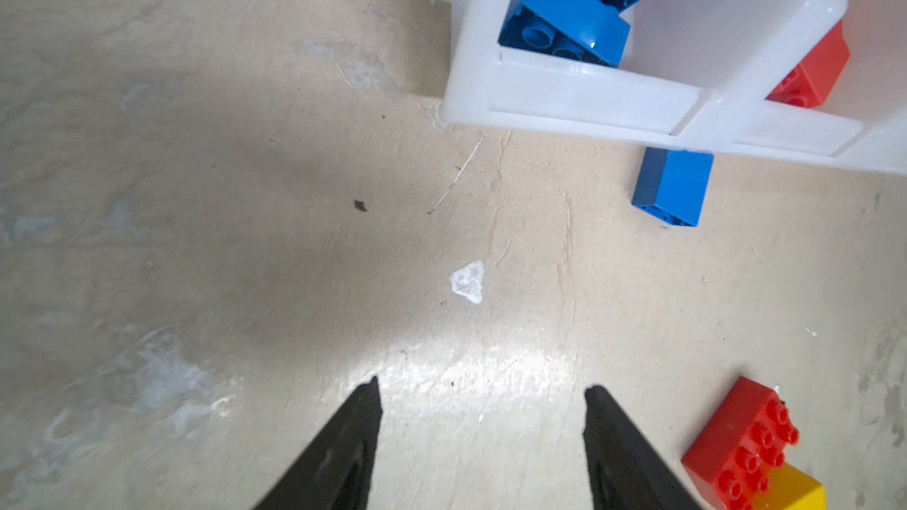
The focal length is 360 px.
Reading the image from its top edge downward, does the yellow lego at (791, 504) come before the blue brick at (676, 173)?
No.
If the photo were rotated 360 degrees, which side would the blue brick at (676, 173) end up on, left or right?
Right.
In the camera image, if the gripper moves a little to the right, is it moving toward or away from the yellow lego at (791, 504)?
Toward.
